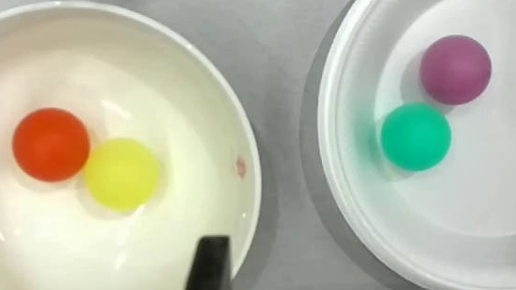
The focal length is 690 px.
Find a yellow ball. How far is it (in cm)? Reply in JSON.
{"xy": [123, 166], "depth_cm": 36.7}
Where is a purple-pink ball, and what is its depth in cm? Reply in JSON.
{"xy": [454, 67], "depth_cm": 38.5}
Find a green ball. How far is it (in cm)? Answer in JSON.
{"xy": [416, 136], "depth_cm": 39.1}
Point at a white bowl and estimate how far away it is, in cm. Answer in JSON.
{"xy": [27, 260], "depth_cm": 38.6}
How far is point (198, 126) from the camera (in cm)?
38.2
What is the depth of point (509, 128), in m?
0.43
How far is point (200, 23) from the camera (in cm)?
40.0
